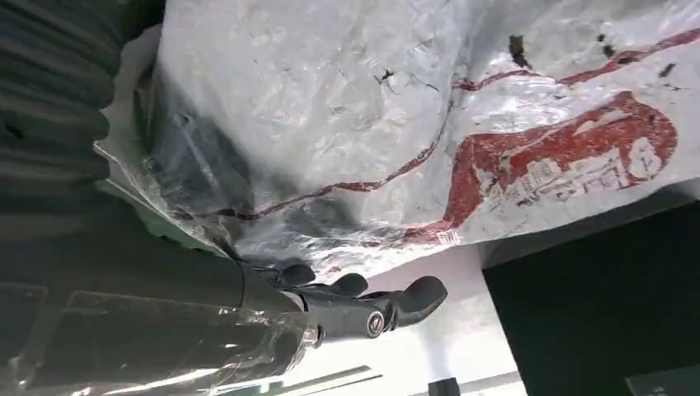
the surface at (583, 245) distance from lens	25.2 centimetres
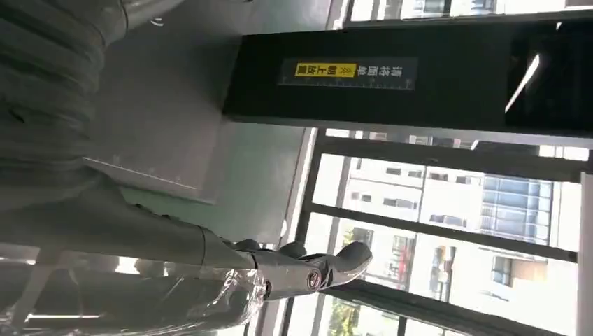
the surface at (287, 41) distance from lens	49.1 centimetres
